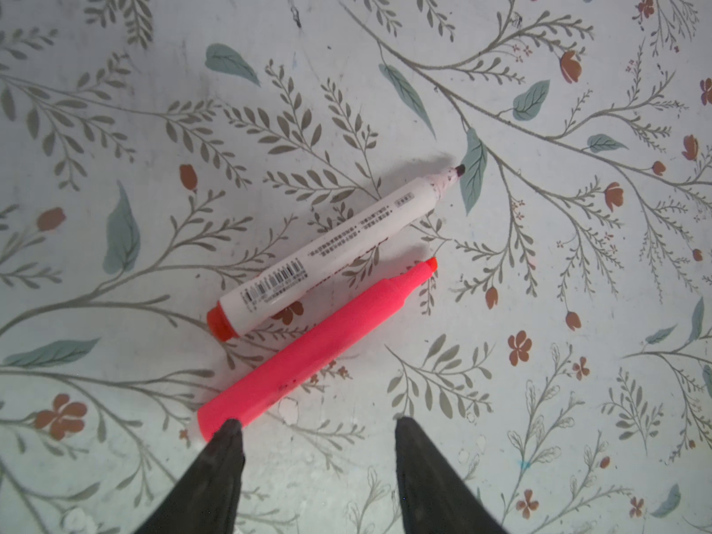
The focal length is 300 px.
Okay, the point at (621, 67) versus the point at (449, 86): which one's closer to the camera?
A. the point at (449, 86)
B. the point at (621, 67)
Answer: A
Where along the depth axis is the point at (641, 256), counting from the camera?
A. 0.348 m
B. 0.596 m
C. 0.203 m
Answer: C
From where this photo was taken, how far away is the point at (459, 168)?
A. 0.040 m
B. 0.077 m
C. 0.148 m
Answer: C
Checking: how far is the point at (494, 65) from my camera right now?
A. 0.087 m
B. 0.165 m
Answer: B
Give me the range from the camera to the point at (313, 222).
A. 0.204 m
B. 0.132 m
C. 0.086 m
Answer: B
